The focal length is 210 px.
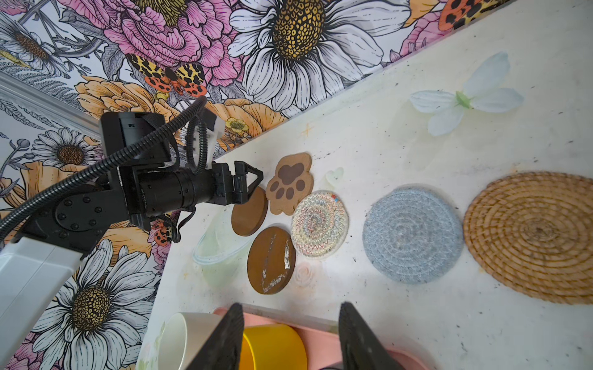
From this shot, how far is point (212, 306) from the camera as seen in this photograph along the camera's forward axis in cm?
43.5

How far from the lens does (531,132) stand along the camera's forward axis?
0.213m

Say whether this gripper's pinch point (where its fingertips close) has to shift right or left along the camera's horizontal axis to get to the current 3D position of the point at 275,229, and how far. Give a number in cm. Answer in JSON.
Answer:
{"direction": "left", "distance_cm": 2.8}

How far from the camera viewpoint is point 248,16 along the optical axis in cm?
33.5

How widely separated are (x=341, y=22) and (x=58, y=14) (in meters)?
0.493

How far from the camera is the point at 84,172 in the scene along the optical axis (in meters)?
0.209

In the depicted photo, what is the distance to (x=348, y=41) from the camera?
353 mm

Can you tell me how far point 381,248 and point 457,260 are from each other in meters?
0.074

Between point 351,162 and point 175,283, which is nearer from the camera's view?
point 351,162

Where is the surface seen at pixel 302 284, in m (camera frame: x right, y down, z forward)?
(0.019, 0.128, 0.321)

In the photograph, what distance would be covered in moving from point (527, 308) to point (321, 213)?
0.229 meters

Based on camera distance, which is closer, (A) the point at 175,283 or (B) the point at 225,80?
(B) the point at 225,80

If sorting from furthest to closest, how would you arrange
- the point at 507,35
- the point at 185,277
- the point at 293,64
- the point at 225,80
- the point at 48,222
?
the point at 185,277 → the point at 225,80 → the point at 293,64 → the point at 507,35 → the point at 48,222

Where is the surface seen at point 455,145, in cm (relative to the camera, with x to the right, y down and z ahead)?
(20.1, -5.8, 25.2)

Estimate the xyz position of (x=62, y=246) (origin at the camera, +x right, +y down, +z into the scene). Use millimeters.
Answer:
(-240, 49, 218)

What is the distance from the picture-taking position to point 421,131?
11.17 inches

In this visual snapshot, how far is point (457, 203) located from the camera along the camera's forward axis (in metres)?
0.230

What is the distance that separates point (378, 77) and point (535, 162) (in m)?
0.244

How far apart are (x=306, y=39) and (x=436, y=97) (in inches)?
8.87

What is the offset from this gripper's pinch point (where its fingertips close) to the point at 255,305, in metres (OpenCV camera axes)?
(-0.060, 0.130, 0.273)

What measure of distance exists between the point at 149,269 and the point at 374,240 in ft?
2.374

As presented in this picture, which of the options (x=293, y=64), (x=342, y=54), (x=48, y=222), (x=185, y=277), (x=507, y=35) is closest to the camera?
(x=48, y=222)

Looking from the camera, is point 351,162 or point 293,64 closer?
point 351,162

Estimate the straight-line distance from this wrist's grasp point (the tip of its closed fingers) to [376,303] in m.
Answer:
0.198

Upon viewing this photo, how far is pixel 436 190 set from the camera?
0.247 metres

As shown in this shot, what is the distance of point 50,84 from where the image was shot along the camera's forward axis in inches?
20.13

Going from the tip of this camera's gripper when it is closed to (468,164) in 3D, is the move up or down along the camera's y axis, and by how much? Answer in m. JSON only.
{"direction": "up", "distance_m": 0.084}
